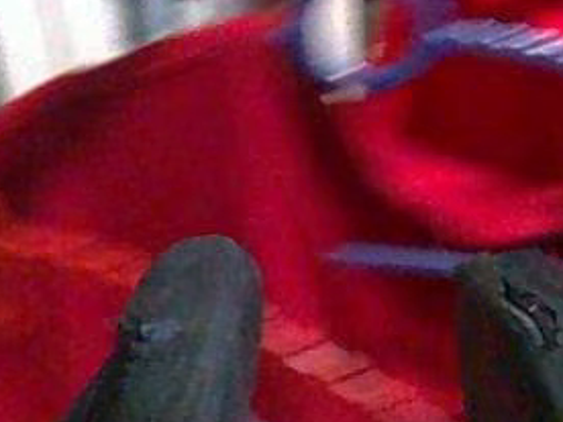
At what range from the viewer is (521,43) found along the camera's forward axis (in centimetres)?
24.7

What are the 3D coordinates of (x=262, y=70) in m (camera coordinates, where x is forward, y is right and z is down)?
(0.265, -0.006, -0.045)

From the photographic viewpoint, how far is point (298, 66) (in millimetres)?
265

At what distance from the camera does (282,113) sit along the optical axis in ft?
0.890

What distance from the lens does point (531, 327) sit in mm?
76

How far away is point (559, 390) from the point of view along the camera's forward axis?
6.9cm

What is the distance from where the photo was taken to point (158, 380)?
0.232 feet

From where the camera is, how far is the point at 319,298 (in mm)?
299

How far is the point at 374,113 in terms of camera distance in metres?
0.279

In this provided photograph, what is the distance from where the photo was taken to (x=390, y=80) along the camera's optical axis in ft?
0.883
